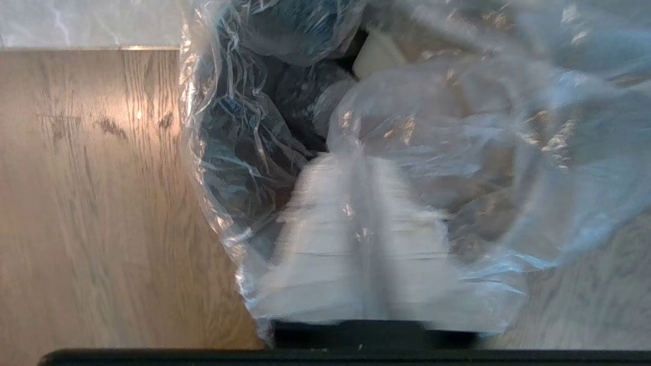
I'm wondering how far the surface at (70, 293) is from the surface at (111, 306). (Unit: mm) 132 mm
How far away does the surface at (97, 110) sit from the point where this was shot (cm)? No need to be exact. 63 cm
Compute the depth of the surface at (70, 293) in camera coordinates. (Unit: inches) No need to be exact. 32 in
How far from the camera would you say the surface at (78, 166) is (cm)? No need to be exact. 69 cm
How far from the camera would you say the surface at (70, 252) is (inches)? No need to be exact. 30 in
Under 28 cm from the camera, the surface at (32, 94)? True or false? false
